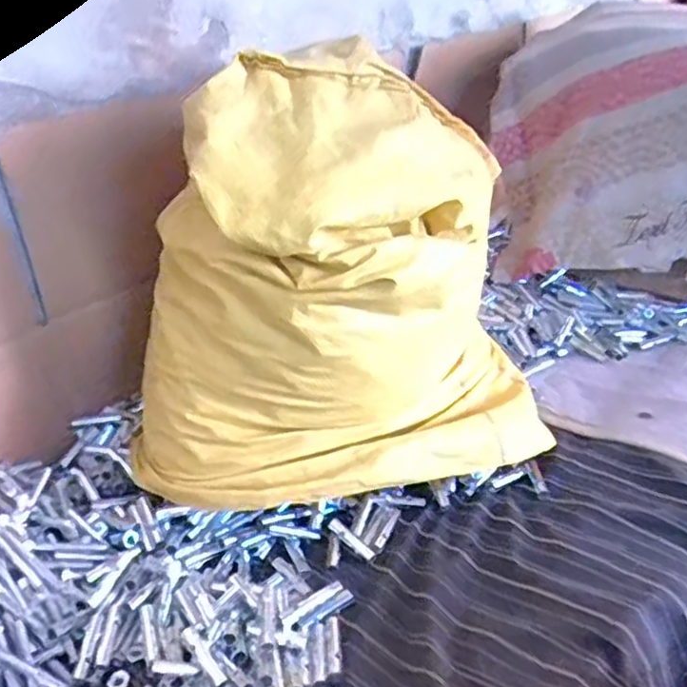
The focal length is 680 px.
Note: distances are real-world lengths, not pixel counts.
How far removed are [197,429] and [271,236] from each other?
176 mm

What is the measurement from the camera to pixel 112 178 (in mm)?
589

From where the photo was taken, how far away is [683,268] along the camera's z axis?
838 millimetres

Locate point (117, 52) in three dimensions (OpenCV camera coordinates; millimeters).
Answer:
(-186, -240, 571)

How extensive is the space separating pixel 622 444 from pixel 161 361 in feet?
1.35

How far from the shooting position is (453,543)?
533mm

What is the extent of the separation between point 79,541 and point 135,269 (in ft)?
0.79

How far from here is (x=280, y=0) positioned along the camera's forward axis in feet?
2.13

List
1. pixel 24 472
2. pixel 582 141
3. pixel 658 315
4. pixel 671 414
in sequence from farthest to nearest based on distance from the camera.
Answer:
pixel 658 315, pixel 582 141, pixel 671 414, pixel 24 472

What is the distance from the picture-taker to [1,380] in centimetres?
58.4

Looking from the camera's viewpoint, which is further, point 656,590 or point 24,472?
point 24,472

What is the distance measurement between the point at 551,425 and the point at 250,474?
0.30 m

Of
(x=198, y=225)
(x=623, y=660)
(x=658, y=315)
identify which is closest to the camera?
(x=623, y=660)

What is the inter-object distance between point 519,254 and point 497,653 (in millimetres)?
519

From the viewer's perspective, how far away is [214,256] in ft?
1.63

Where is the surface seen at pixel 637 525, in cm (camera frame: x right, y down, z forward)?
(22.9, 14.2, 52.5)

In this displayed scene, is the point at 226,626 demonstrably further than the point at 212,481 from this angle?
No

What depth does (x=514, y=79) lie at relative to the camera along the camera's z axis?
81.4 centimetres

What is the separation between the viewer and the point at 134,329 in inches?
25.29

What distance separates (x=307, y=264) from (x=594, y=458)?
1.066ft

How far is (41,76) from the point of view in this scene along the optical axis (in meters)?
0.53

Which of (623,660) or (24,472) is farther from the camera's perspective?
(24,472)

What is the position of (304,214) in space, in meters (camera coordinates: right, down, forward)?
(-0.025, -0.083, 0.440)
